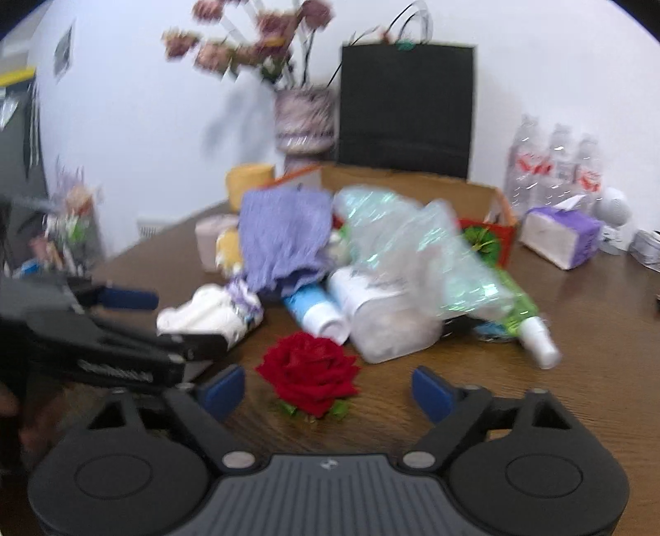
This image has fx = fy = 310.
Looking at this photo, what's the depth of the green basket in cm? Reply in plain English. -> I don't see the green basket anywhere in the frame.
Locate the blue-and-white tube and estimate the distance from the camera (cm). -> [317, 313], 21.1 cm
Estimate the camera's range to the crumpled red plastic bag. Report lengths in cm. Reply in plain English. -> There isn't a crumpled red plastic bag in this view.
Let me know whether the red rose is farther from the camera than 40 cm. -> No
